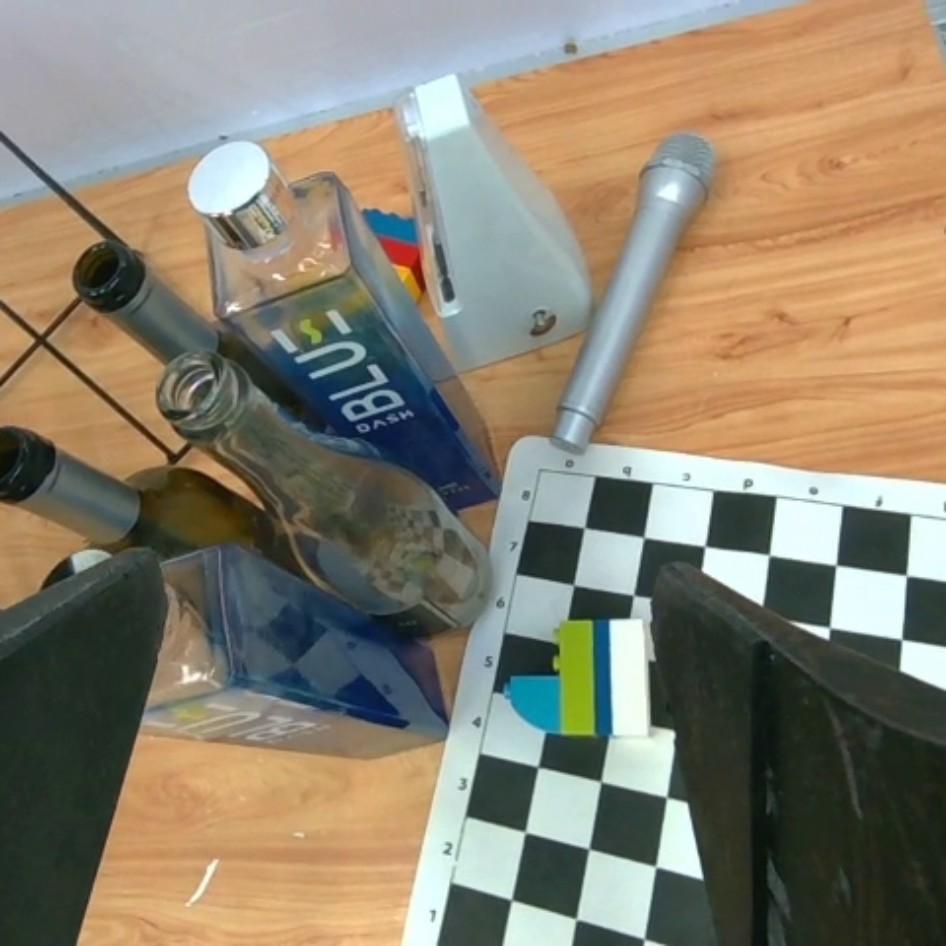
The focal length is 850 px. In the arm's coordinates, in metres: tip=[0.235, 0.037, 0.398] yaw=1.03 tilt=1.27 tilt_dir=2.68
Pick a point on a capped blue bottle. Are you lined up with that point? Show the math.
Capped blue bottle: at (330, 345)
Where the gripper would land if lowered vertically: (603, 731)
Error right in the image: about -0.084 m
Error up in the image: about 0.144 m
Image right, in the arm's axes = (cos(yaw), sin(yaw)) = (cos(1.03), sin(1.03)) = (0.515, 0.857)
Image up, in the arm's axes = (-sin(yaw), cos(yaw)) = (-0.857, 0.515)
Move = error right * image right + error up * image up = -0.084 * (0.515, 0.857) + 0.144 * (-0.857, 0.515) = (-0.167, 0.002) m
Goal = tip + move = (0.235, 0.037) + (-0.167, 0.002) = (0.068, 0.039) m
Length of the move = sqrt((-0.167)^2 + 0.002^2) = 0.167 m
Lined up (within 0.02 m)? 0.167 >= 0.02, so no
